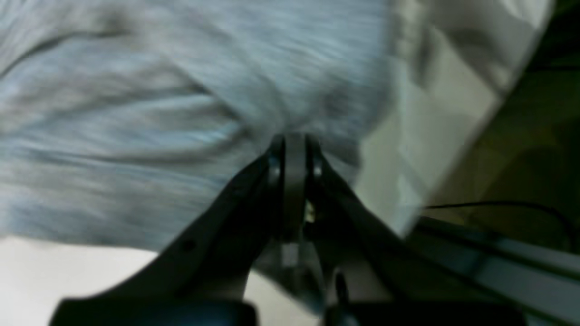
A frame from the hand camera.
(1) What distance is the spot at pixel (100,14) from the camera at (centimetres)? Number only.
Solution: 16
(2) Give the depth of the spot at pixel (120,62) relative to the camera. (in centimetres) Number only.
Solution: 16
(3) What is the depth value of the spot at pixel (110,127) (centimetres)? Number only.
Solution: 16
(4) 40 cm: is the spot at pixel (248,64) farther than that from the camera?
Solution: No
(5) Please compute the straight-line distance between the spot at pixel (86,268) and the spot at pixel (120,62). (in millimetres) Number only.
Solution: 136
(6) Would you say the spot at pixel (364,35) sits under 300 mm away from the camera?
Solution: Yes
